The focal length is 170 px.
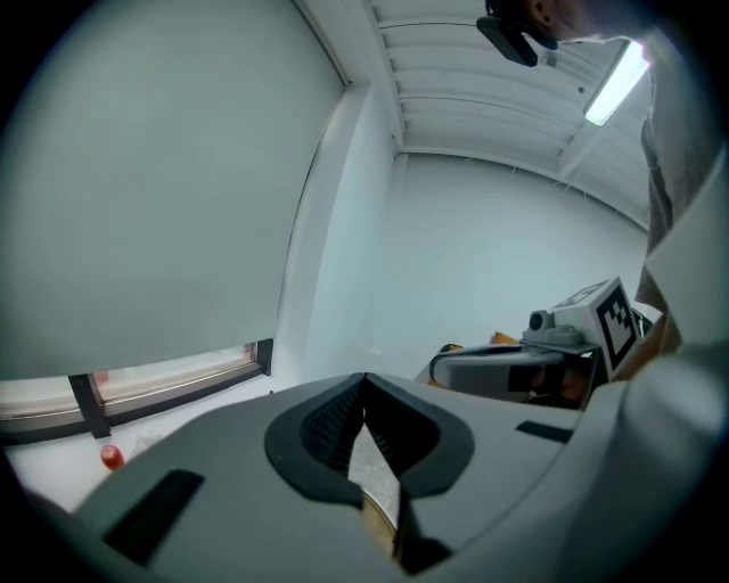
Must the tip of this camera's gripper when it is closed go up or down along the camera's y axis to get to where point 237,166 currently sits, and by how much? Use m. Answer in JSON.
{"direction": "up", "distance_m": 0.534}

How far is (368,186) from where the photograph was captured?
118.6cm

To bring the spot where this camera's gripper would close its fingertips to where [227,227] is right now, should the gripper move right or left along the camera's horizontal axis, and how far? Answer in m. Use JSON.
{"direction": "left", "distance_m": 0.528}

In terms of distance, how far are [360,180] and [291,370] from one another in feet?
4.159

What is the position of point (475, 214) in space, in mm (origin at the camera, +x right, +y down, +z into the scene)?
(1158, -795, 1530)

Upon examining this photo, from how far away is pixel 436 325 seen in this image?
1.618 meters

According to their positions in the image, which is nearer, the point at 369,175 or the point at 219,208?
the point at 219,208

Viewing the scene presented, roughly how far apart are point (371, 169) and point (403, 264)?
36.71 inches

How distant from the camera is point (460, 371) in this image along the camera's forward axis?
0.115 m

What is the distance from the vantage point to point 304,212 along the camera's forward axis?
88.5cm

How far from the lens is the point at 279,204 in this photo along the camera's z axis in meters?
0.747

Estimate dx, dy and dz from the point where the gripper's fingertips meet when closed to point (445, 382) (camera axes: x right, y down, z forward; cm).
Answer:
(5.9, 2.1, 1.4)

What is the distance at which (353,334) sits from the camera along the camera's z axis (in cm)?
146.7

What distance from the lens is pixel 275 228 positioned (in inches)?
29.84

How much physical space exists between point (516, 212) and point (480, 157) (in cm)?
71.8

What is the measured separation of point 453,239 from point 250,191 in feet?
5.612

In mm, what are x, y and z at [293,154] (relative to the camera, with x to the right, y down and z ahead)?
(-364, -707, 719)

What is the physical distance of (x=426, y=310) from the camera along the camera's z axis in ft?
5.407

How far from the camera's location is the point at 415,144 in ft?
5.137

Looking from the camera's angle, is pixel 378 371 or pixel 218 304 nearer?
pixel 218 304

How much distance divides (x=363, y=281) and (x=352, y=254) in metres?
0.345

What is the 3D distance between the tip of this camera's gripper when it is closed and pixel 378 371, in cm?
185.1

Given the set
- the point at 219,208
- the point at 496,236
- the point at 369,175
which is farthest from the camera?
the point at 496,236

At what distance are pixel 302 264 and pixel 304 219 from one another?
25.7 cm

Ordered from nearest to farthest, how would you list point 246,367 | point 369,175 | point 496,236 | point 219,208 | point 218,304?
point 219,208 → point 218,304 → point 246,367 → point 369,175 → point 496,236

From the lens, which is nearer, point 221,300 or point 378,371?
point 221,300

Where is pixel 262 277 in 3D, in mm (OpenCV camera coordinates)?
(-479, -65, 748)
